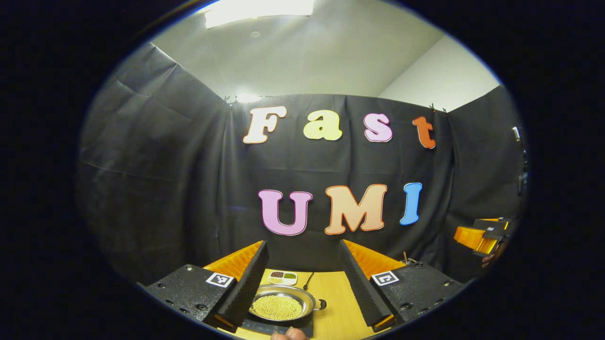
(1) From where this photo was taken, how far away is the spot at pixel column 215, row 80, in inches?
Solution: The spot at pixel column 215, row 80 appears at a camera distance of 74.6 inches.
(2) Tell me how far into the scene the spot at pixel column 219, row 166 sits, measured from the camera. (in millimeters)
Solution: The camera is separated from the spot at pixel column 219, row 166 by 917 millimeters.
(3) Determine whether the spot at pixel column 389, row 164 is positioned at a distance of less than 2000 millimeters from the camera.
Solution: yes
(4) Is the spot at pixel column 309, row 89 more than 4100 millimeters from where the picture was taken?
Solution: no
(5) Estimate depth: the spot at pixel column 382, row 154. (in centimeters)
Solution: Seen from the camera, the spot at pixel column 382, row 154 lies at a depth of 79.3 centimeters.
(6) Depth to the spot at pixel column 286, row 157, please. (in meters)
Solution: The spot at pixel column 286, row 157 appears at a camera distance of 0.871 meters.
